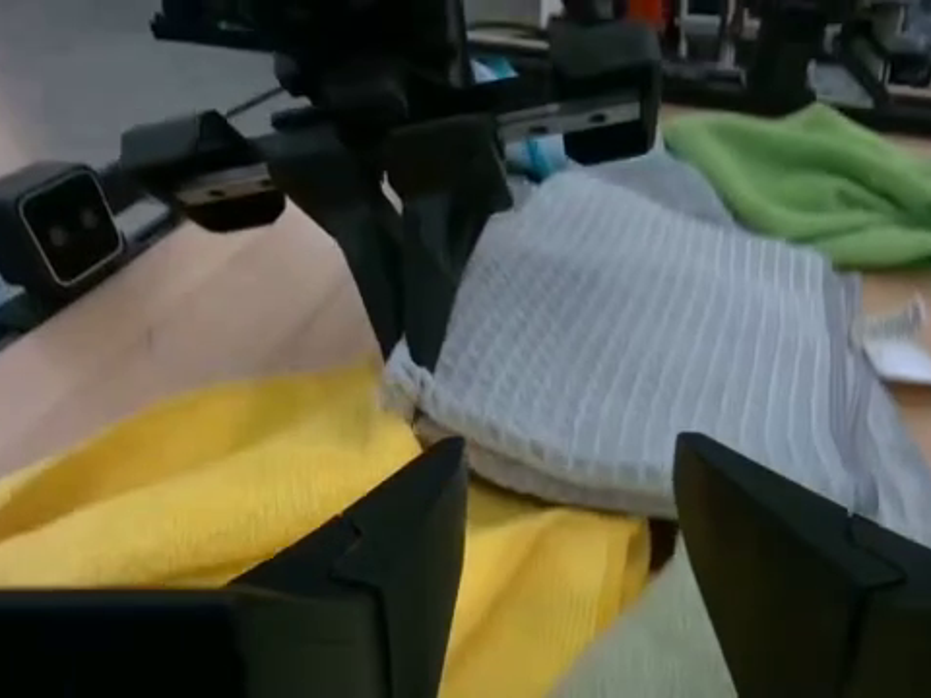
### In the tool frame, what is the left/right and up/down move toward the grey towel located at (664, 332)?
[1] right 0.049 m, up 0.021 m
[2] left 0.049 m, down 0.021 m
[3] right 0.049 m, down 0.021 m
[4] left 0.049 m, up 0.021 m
[3]

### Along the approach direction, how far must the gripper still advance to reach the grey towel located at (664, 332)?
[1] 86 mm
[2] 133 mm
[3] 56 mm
[2]

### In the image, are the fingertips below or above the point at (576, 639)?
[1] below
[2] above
[2]

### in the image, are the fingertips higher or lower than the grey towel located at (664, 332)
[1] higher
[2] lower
[2]

